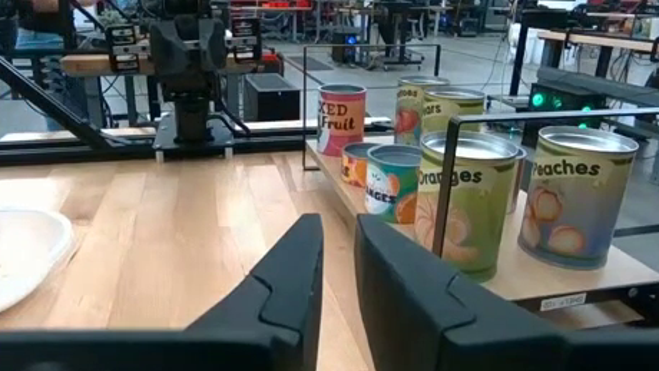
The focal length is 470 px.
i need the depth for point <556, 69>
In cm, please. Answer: 337.7 cm.
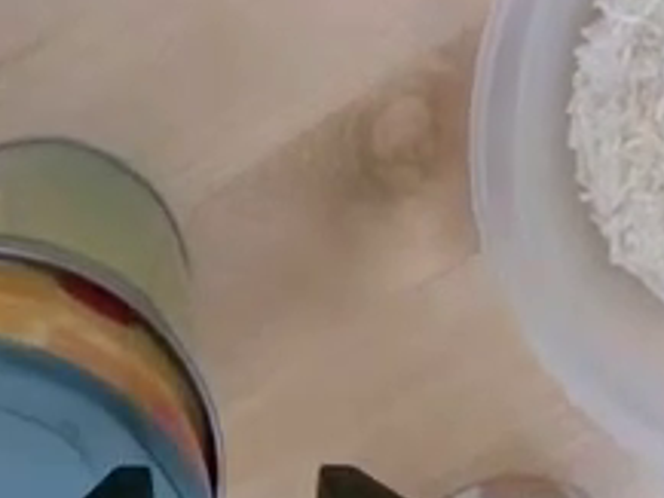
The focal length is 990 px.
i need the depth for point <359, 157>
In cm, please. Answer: 22.6 cm.
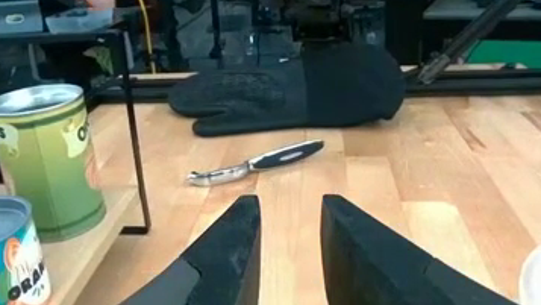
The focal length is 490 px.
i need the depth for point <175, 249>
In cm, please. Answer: 41.4 cm.
